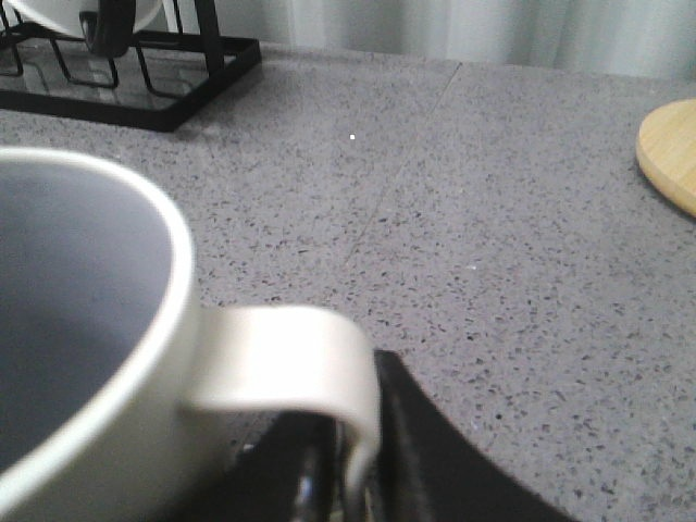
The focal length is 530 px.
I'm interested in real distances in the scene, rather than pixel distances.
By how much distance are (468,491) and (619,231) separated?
209 millimetres

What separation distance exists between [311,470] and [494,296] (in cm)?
15.0

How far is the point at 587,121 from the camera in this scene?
32.4cm

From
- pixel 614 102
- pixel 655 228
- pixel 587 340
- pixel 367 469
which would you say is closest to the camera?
pixel 367 469

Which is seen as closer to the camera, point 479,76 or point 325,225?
point 325,225

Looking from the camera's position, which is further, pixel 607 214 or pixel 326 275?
pixel 607 214

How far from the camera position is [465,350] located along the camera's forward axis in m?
0.185

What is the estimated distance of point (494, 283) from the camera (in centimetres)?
21.5

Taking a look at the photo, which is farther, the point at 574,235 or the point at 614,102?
the point at 614,102

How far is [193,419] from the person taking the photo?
2.49 inches

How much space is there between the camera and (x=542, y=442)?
0.157 metres

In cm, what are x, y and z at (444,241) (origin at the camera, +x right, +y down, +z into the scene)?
(4.1, -0.3, 23.7)

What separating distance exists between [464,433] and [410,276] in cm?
7.2

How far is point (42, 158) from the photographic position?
0.079 meters

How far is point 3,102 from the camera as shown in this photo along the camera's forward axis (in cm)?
37.8

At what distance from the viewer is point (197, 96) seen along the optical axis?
362 mm

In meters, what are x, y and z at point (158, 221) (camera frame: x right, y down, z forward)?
(-0.026, -0.004, 0.071)

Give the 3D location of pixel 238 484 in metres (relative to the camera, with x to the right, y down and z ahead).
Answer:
(-0.015, 0.030, 0.069)

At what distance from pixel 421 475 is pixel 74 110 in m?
0.368

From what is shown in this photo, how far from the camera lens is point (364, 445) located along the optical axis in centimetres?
7.0

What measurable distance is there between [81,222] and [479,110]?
298mm

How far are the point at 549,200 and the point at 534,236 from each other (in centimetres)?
3.1

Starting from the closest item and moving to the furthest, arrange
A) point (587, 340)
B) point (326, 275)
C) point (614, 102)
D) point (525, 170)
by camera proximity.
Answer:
1. point (587, 340)
2. point (326, 275)
3. point (525, 170)
4. point (614, 102)
